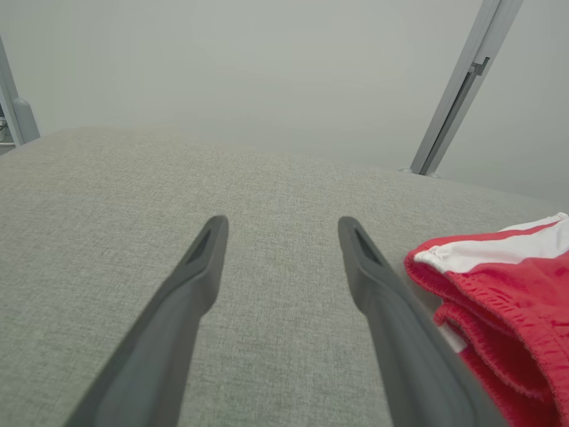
Along the viewing direction, how far away is pixel (199, 50)?
59.7 cm.
Guess how far pixel (85, 353) is from the lens.
15.7 cm.
Give me the depth of pixel (433, 132).
63.7 cm.
Please report the distance between the lens and pixel (253, 222).
25.4 cm.
